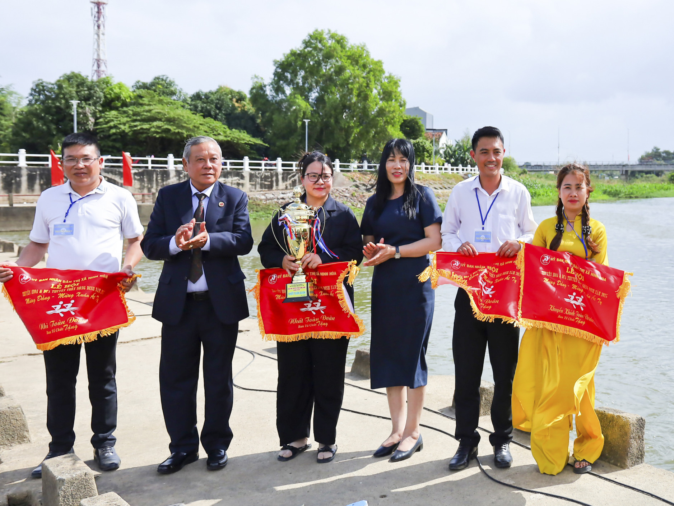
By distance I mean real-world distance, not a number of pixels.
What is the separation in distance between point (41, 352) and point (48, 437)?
8.56 ft

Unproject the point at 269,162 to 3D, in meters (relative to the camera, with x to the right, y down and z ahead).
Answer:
(-4.16, -5.62, 35.27)

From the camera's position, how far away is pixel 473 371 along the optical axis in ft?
11.9

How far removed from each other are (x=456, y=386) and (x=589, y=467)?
2.90 ft

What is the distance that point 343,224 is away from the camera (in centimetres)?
377

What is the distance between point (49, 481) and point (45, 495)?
0.12 meters

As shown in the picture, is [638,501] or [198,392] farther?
[198,392]

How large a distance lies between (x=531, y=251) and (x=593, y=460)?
128cm

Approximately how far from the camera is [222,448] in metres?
3.62

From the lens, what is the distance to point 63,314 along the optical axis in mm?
3533

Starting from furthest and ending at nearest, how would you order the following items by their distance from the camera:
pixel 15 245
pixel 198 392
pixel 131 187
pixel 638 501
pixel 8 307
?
pixel 131 187
pixel 15 245
pixel 8 307
pixel 198 392
pixel 638 501

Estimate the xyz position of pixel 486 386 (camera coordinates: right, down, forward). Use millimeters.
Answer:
(1153, 1024, 4385)

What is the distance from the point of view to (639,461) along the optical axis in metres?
3.47

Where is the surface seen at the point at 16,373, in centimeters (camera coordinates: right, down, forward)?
(-312, 117, 555)

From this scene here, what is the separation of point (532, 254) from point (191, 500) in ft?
8.02

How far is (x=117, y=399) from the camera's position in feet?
15.5

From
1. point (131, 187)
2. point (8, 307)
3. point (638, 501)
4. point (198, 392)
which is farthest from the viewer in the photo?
point (131, 187)

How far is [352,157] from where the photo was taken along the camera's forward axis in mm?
44971

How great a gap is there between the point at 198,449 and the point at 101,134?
3697 centimetres

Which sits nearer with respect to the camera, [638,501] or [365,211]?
[638,501]

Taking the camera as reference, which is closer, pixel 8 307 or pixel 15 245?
pixel 8 307

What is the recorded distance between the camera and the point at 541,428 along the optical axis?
3354 mm

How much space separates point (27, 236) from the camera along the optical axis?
22192 mm
